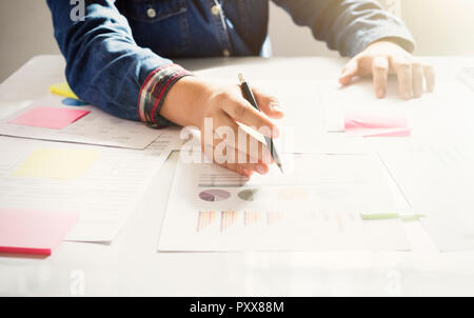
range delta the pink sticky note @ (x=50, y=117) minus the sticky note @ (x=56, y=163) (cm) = 12.8
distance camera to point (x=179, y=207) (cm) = 66.8
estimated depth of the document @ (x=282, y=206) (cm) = 66.7
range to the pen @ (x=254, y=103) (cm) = 76.6
